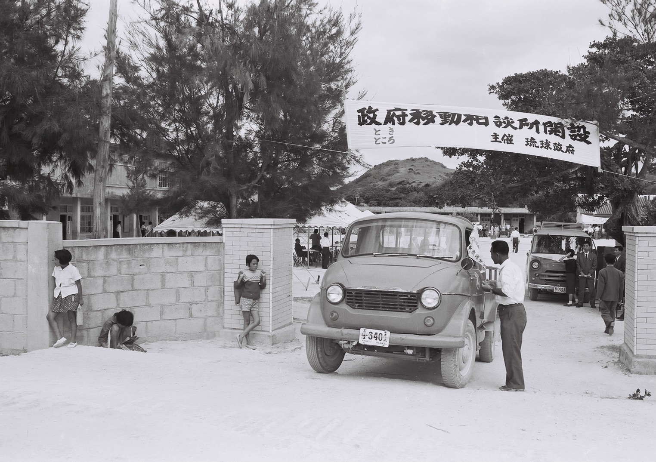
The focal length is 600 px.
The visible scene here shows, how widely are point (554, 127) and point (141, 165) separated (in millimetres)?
9844

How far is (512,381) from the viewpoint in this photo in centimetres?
712

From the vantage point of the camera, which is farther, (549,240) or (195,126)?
(549,240)

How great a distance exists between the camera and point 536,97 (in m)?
18.6

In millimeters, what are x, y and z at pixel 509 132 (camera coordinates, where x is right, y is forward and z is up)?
(4029, 13383, 2194)

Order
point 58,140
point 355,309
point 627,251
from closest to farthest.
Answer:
point 355,309, point 627,251, point 58,140

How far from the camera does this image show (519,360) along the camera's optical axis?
707cm

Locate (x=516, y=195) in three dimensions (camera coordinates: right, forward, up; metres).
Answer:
(5.99, 19.12, 1.14)

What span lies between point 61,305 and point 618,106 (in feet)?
41.2

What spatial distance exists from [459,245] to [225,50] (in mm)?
8488

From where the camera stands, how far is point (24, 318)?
802cm

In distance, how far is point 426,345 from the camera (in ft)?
21.6

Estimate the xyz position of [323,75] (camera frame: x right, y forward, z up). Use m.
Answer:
(-0.12, 15.68, 4.05)

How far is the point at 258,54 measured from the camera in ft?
45.6

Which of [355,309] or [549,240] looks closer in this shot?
[355,309]

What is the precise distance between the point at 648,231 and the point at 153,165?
1128cm

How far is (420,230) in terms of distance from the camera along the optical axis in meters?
7.70

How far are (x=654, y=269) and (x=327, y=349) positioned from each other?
4553 mm

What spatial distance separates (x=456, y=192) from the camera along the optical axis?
65.0 ft

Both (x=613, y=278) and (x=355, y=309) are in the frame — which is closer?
(x=355, y=309)

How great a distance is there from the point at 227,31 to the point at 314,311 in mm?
9688

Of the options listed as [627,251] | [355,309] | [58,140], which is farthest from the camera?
[58,140]

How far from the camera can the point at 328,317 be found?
709cm
